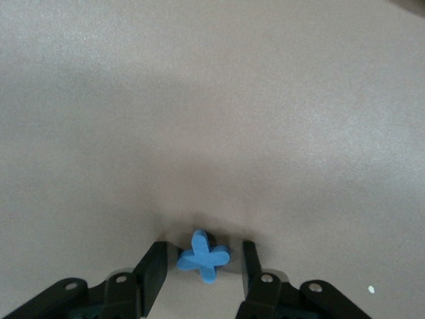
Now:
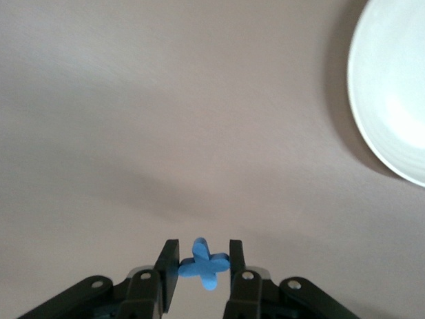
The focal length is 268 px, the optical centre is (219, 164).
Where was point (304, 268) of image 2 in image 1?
[278, 197]
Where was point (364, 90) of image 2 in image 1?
out of view
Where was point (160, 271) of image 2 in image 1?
on the gripper
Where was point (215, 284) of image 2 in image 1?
moved
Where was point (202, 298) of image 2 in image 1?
[106, 254]
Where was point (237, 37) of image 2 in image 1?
out of view
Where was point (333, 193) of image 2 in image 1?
[326, 55]
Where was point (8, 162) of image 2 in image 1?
out of view
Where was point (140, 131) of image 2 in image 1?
out of view
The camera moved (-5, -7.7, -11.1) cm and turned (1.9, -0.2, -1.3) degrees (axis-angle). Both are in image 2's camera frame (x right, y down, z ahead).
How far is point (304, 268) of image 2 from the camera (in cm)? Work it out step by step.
In image 1: (278, 197)
Lens distortion: small
Without the rotation = (278, 197) rotated by (-1.9, 0.2, 1.3) degrees = (278, 207)
Shift in y = 207 − 268 = -61 px
Pixels from centre = 207 − 164 = 43 px
Depth = (focal length × move down − pixels from centre × move ahead) / shift = (268 × (-7.7) − 43 × (-11.1)) / (-61) = (-2063.6 − (-477.3)) / (-61) = -1586.3 / (-61) = 26.0 cm
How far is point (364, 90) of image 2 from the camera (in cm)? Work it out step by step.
In image 1: out of view, so can't triangulate
Depth ≈ 21.9 cm
